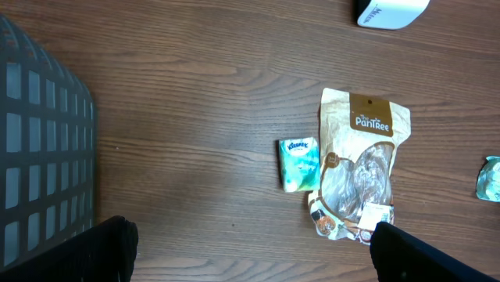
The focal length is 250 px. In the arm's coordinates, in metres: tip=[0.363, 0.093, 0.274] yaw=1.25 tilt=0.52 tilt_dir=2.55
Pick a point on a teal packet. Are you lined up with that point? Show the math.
Teal packet: at (299, 150)
Going straight down, the gripper lands at: (221, 172)
Error right in the image: about 0.108 m
Error up in the image: about 0.035 m
Image right, in the arm's axes = (cos(yaw), sin(yaw)) = (cos(1.25), sin(1.25)) = (0.315, 0.949)
Image up, in the arm's axes = (-sin(yaw), cos(yaw)) = (-0.949, 0.315)
Move = error right * image right + error up * image up = 0.108 * (0.315, 0.949) + 0.035 * (-0.949, 0.315) = (0.001, 0.114) m
Target = tip + move = (0.363, 0.093) + (0.001, 0.114) = (0.364, 0.207) m
Distance to move = sqrt(0.001^2 + 0.114^2) = 0.114 m
Lined up (within 0.02 m)? 0.114 >= 0.02, so no
